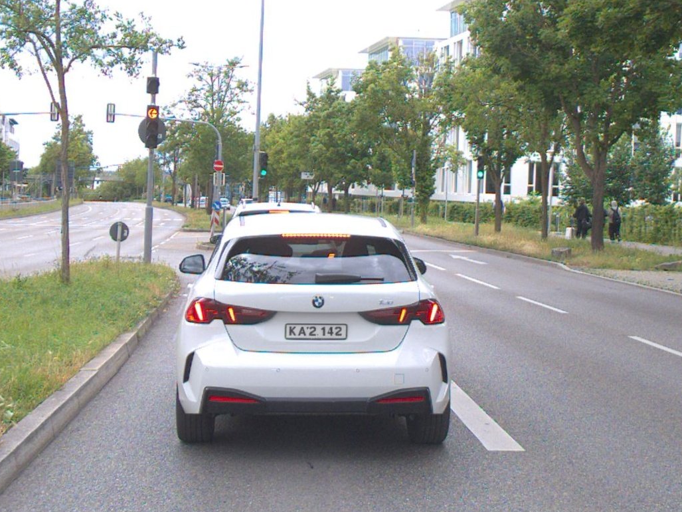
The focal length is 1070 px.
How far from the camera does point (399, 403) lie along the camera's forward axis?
6.57 metres

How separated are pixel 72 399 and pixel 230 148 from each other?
57.2 meters

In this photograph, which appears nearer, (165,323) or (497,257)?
(165,323)

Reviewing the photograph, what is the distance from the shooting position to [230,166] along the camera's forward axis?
6432 centimetres

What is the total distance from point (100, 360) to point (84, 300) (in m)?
4.50

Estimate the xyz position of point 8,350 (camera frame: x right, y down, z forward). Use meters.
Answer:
(-2.84, 0.77, 9.13)

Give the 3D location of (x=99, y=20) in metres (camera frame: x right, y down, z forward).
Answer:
(-3.44, -3.18, 15.07)

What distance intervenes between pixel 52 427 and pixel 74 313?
601cm

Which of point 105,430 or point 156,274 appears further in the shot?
point 156,274

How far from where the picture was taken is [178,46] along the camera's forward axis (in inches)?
612

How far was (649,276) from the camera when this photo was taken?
24849 millimetres

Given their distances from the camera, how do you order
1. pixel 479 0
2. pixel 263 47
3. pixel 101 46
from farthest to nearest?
pixel 263 47 > pixel 479 0 > pixel 101 46

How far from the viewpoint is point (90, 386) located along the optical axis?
844 cm

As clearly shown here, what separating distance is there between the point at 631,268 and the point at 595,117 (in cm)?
764

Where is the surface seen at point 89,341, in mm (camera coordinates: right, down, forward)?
(-2406, 779, 10235)

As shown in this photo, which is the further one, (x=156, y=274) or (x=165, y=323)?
(x=156, y=274)

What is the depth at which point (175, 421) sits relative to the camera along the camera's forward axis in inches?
308

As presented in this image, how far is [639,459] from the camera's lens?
6893 millimetres

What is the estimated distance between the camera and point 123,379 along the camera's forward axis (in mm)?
9611

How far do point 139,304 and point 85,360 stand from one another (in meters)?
4.25

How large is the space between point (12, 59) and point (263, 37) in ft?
73.9

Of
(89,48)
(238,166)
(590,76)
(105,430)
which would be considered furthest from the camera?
(238,166)

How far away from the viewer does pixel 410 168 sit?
214ft
